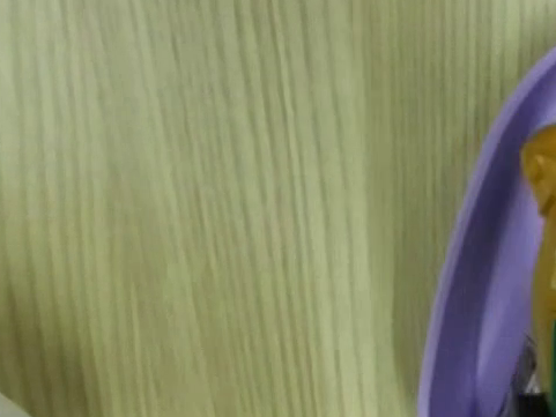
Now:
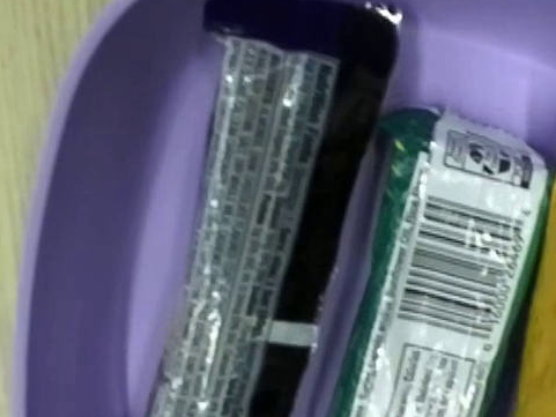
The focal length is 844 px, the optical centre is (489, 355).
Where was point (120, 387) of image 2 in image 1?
[472, 376]
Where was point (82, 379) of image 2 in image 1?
[454, 365]
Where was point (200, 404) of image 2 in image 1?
out of view
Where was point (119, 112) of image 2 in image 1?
[512, 144]
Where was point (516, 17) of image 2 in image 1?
out of view
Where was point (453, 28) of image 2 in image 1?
out of view
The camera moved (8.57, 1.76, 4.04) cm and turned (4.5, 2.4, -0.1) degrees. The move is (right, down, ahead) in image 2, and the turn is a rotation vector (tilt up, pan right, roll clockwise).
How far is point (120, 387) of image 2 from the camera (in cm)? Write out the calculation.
In image 1: (472, 376)
Lens distortion: small
Corrected for the turn = (472, 376) rotated by (-4.5, -2.4, 0.1) degrees = (436, 443)
Shift in x = 436 − 120 = 316 px
Pixels from centre = 436 − 489 = -53 px
Depth = (focal length × move right − pixels from centre × move ahead) / shift = (844 × 8.57 − (-53) × 4.04) / 316 = (7233.08 − (-214.12)) / 316 = 7447.2 / 316 = 23.6 cm
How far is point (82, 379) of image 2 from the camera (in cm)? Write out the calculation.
In image 1: (454, 365)
Lens distortion: small
Corrected for the turn = (454, 365) rotated by (-4.5, -2.4, 0.1) degrees = (418, 432)
Shift in x = 418 − 82 = 336 px
Pixels from centre = 418 − 489 = -71 px
Depth = (focal length × move right − pixels from centre × move ahead) / shift = (844 × 8.57 − (-71) × 4.04) / 336 = (7233.08 − (-286.84)) / 336 = 7519.92 / 336 = 22.4 cm
